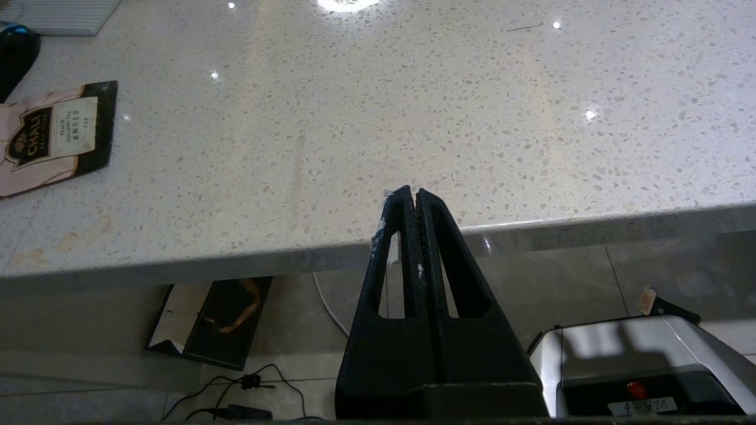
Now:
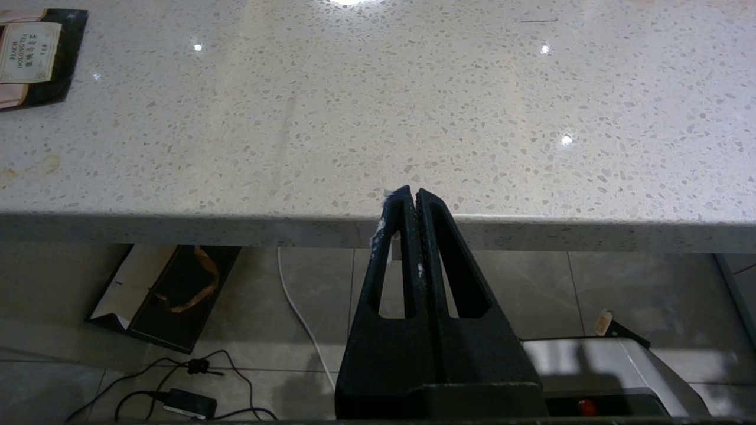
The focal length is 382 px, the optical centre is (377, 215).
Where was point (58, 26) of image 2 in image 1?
[94, 99]
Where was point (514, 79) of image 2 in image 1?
[504, 90]
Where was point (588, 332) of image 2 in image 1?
[632, 312]
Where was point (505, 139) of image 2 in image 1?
[500, 150]
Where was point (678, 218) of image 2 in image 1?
[675, 206]
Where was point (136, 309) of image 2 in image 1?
[188, 334]
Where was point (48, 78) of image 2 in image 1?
[93, 147]
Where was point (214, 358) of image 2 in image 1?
[264, 372]
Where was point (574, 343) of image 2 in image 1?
[614, 326]
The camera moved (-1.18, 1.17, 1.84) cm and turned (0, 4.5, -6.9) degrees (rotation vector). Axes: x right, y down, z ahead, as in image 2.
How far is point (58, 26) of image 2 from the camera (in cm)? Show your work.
Match in image 1: (94, 99)
Lens distortion: small
Without the rotation = (94, 99) rotated by (0, -4.5, 6.9) degrees = (62, 55)
Parallax in y = 55 - 26 = 29 px
Pixels from centre = 55 - 215 = -160 px
Depth = (focal length · move down - pixels from centre · move ahead) / parallax = (382 · 1.17 - (-160) · 1.84) / 29 = (446.94 - (-294.4)) / 29 = 741.34 / 29 = 25.6 cm
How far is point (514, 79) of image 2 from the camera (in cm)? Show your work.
Match in image 1: (504, 90)
Lens distortion: small
Without the rotation = (504, 90) rotated by (0, -4.5, 6.9) degrees = (485, 107)
Parallax in x = 485 - 514 = -29 px
Pixels from centre = 485 - 377 = 108 px
Depth = (focal length · move right - pixels from centre · move ahead) / parallax = (382 · (-1.18) - 108 · 1.84) / (-29) = (-450.76 - 198.72) / (-29) = -649.48 / (-29) = 22.4 cm
